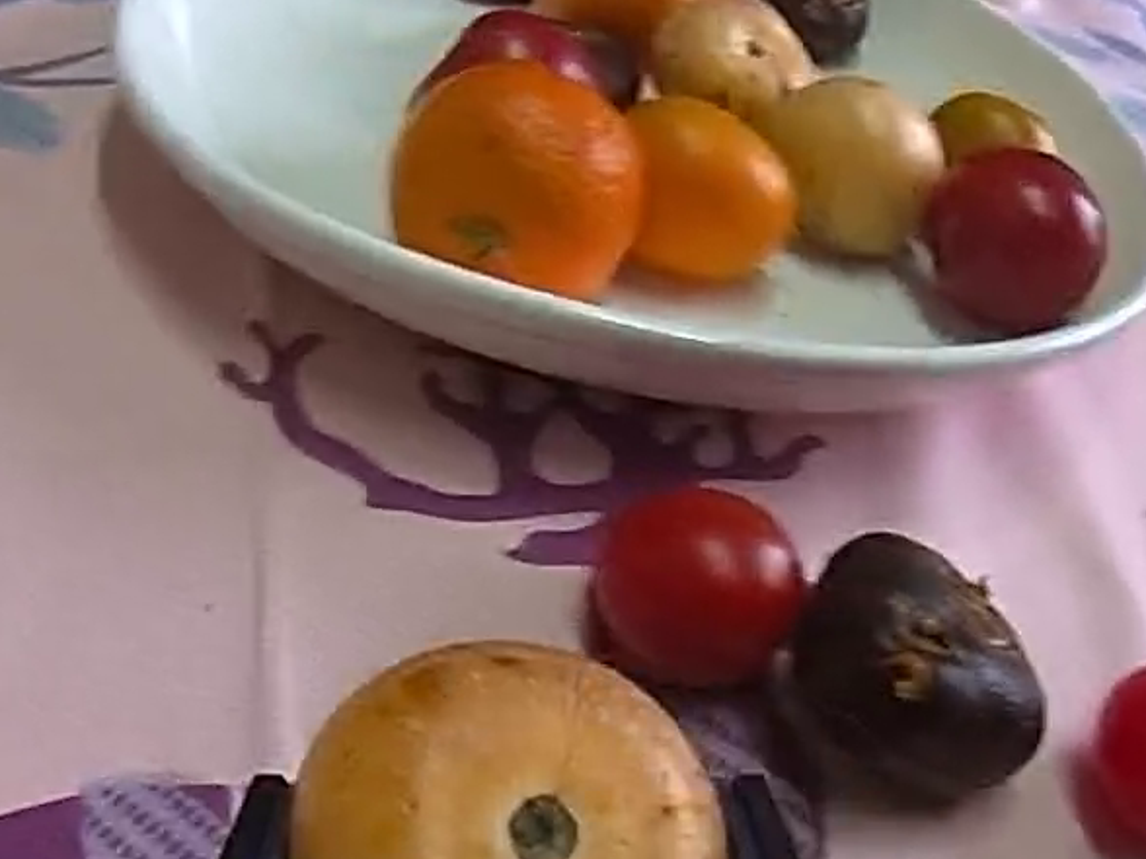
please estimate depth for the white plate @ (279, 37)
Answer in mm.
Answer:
approx. 291 mm
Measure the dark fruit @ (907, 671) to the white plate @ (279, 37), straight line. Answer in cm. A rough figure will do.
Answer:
approx. 23 cm
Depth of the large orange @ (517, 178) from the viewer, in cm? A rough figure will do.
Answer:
approx. 20 cm
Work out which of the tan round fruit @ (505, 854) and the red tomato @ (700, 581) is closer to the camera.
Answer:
the tan round fruit
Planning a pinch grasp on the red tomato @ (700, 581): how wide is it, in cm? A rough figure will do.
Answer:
approx. 3 cm
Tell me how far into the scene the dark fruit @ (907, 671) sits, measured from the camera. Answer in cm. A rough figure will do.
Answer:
approx. 15 cm
